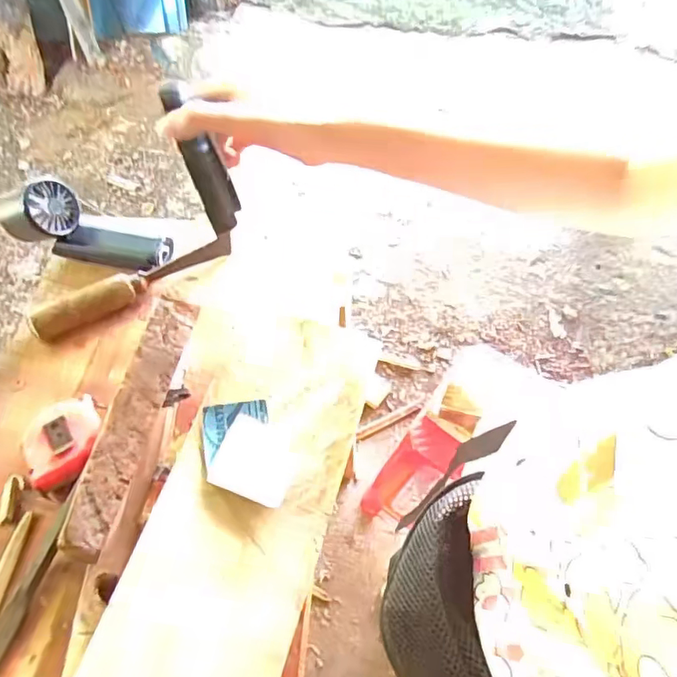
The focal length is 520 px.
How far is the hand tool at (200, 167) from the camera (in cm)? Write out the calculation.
Opposite edges: (168, 81), (232, 228)
Real span parallel to the image plane ≈ 11.9 cm
Apparent span = √((232 - 168)² + (228 - 81)²) = 160 px
Distance from the camera = focal length · real span / apparent span = 520 · 11.9 / 160 = 38.7 cm
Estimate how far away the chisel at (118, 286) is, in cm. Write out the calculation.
Opposite edges: (32, 329), (231, 244)
Real span parallel to the image plane ≈ 22.3 cm
Apparent span = √((231 - 32)² + (329 - 244)²) = 216 px
Distance from the camera = focal length · real span / apparent span = 520 · 22.3 / 216 = 53.7 cm
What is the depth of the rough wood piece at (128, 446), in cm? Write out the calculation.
Opposite edges: (179, 301), (75, 557)
Real span parallel to the image plane ≈ 22.2 cm
Apparent span = √((179 - 75)² + (557 - 301)²) = 276 px
Distance from the camera = focal length · real span / apparent span = 520 · 22.2 / 276 = 41.8 cm
